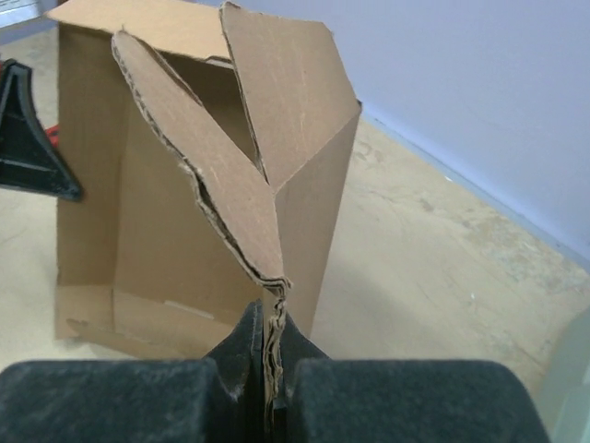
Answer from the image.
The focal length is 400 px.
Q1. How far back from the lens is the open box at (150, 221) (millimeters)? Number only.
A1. 367

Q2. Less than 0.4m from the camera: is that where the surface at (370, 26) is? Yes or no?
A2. no

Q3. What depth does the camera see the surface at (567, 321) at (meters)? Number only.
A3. 0.484

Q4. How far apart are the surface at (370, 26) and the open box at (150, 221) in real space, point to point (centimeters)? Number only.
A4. 44.4

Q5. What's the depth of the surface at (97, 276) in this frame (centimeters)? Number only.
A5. 39.6

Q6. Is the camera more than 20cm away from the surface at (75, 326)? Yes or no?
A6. yes

